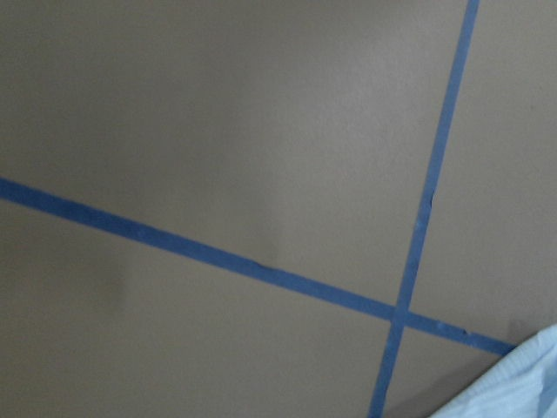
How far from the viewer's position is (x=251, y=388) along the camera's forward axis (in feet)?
0.75

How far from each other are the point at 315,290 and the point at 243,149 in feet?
0.31

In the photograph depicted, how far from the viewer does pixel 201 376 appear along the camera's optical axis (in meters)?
0.22

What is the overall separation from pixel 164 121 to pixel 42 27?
78 mm

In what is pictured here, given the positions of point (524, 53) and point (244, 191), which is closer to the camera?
point (244, 191)

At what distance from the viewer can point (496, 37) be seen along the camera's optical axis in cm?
31.4

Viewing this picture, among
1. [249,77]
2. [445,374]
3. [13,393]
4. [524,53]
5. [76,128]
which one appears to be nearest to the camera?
[13,393]

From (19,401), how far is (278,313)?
0.14 metres

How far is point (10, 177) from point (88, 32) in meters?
0.09

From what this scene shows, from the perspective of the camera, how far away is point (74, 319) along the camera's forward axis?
8.05 inches

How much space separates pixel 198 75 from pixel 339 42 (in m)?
0.10

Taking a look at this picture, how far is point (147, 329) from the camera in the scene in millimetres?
214

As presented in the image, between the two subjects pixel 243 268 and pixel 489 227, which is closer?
pixel 243 268

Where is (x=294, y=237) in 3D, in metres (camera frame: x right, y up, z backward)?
(0.009, -0.016, -0.243)

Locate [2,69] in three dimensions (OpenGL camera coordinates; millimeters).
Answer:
(-140, 72, -204)

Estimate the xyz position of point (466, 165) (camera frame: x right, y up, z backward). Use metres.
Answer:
(0.136, 0.033, -0.292)

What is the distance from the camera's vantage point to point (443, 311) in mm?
272

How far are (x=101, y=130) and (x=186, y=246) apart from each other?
0.254 ft

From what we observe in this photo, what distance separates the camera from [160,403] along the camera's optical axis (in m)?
0.21

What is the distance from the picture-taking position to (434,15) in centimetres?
29.7

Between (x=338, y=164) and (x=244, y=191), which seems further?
(x=338, y=164)

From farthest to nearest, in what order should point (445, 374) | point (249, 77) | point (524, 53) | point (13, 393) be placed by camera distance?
point (524, 53) > point (445, 374) > point (249, 77) > point (13, 393)

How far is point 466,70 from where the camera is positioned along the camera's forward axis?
0.30m
